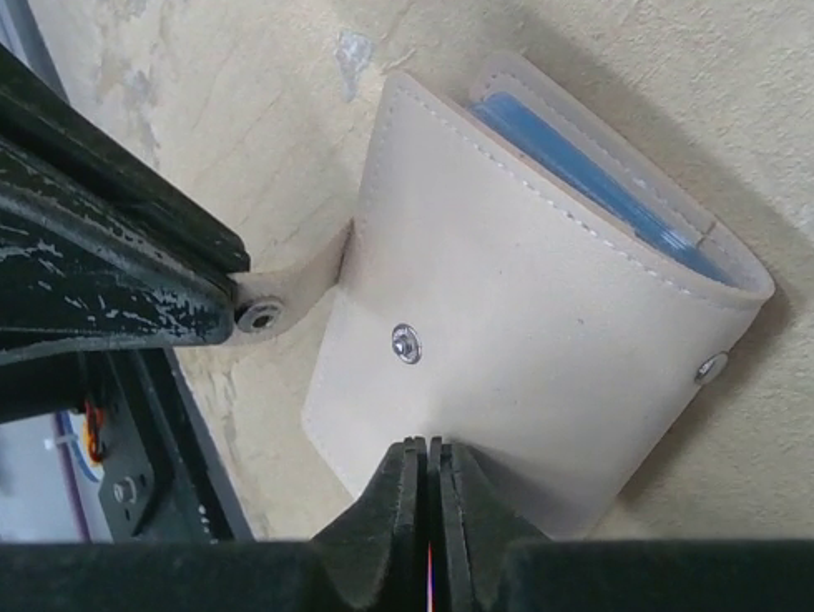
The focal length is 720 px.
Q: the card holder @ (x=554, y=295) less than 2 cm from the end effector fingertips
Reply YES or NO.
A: NO
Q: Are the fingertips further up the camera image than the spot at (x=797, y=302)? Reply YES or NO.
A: NO
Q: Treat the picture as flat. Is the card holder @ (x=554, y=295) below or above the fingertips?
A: above
